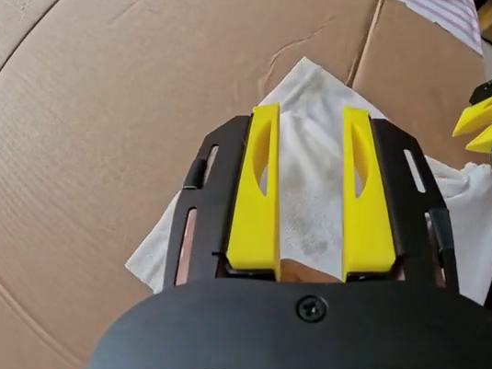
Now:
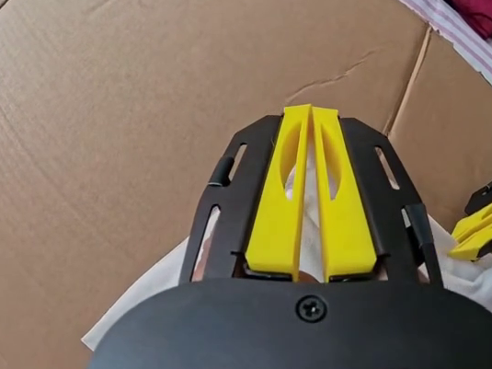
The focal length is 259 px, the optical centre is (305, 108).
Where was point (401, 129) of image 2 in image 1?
[365, 69]
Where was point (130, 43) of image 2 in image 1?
[149, 38]
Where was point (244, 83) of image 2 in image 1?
[238, 51]
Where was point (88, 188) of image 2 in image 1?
[129, 141]
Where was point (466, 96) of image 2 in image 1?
[424, 41]
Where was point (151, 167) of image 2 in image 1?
[178, 117]
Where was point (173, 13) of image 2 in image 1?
[178, 13]
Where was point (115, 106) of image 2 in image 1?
[145, 81]
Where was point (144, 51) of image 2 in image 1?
[161, 41]
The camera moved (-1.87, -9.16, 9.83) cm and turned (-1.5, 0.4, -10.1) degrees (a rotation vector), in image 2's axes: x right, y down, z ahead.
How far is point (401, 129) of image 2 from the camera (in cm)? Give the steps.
Match in image 1: (365, 69)
Lens distortion: small
Without the rotation = (365, 69) rotated by (1.5, -0.4, 10.1) degrees = (370, 73)
Parallax in y = 73 - 129 = -56 px
Pixels from centre = 73 - 108 = -35 px
Depth = (focal length × move down - pixels from centre × move ahead) / parallax = (259 × (-9.16) - (-35) × 9.83) / (-56) = (-2372.44 - (-344.05)) / (-56) = -2028.39 / (-56) = 36.2 cm
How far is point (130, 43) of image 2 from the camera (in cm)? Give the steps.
Match in image 1: (149, 38)
Lens distortion: too large to triangulate
Depth ≈ 28.1 cm
